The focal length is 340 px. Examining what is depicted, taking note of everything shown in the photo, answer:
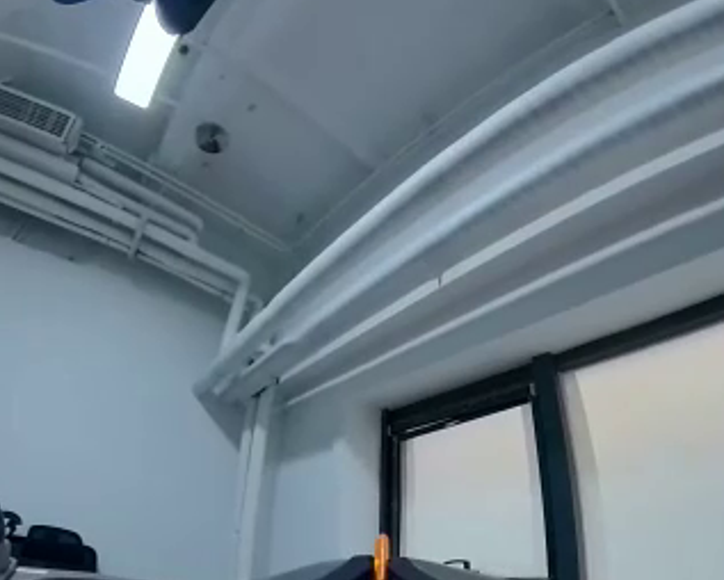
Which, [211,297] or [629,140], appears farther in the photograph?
[211,297]

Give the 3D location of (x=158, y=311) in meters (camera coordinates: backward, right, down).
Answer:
(-2.311, -1.427, 0.090)

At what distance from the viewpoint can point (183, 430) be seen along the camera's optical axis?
2004 millimetres

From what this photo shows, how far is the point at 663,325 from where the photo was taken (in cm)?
93.9

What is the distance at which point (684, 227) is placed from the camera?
0.806 meters

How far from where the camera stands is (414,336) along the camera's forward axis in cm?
151.0

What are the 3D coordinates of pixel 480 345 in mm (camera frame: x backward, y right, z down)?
(-1201, 431, 190)

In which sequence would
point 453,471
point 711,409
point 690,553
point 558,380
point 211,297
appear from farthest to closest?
point 211,297
point 453,471
point 558,380
point 711,409
point 690,553

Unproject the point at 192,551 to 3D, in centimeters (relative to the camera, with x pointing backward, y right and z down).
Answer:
(-159.8, -109.1, 150.0)

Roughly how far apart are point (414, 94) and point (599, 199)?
128.6cm

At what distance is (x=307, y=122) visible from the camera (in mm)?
2113

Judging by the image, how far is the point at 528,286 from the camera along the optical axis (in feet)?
3.807

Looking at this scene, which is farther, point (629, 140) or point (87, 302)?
point (87, 302)

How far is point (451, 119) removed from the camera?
186.7 cm

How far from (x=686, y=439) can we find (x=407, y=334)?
115.7 cm

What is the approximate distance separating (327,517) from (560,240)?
5.039ft

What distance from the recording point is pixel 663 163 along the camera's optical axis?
31.73 inches

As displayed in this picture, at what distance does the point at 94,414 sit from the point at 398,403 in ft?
5.934

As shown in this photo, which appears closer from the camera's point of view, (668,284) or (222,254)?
(668,284)

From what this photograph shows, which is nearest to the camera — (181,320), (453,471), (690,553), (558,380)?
(690,553)

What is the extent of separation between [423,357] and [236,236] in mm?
1878

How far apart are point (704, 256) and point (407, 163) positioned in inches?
62.73

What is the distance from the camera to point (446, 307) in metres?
1.411
